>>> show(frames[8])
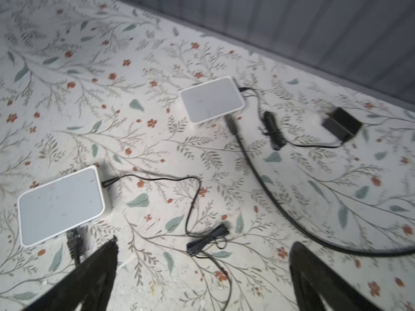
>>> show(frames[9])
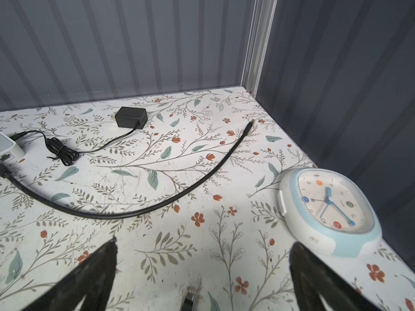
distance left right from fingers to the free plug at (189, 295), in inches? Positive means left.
0.5

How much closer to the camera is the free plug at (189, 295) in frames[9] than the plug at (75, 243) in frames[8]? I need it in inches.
2.4

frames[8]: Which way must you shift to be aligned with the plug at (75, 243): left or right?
left

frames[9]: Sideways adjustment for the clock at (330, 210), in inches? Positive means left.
-5.7

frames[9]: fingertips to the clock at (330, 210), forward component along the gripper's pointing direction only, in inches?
3.3

